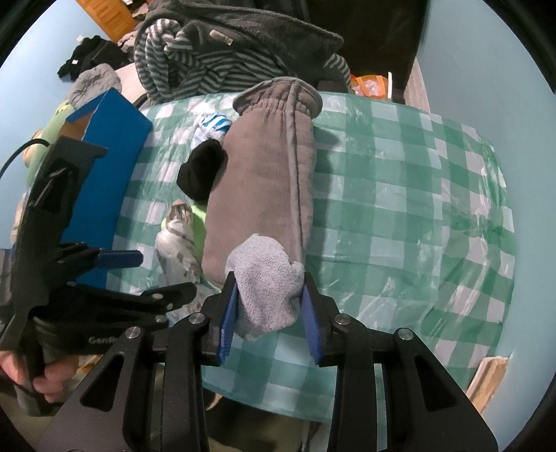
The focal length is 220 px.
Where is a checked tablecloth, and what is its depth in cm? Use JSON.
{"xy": [400, 195], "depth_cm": 19.1}
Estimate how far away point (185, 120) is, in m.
0.28
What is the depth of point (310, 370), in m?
0.17
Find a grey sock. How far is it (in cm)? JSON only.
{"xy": [266, 278], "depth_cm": 11.5}
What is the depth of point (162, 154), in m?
0.28
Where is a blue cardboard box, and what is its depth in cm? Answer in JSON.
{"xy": [111, 163], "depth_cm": 24.3}
